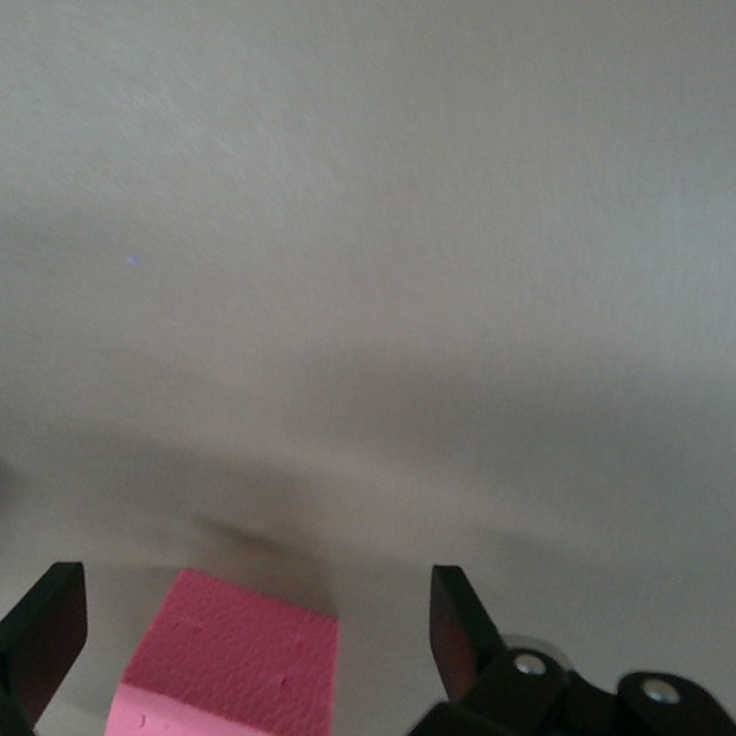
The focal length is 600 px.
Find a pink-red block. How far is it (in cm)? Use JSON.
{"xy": [230, 657], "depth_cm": 17.8}
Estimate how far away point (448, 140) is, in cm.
17.5
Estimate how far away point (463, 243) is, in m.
0.18
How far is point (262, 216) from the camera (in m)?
0.19
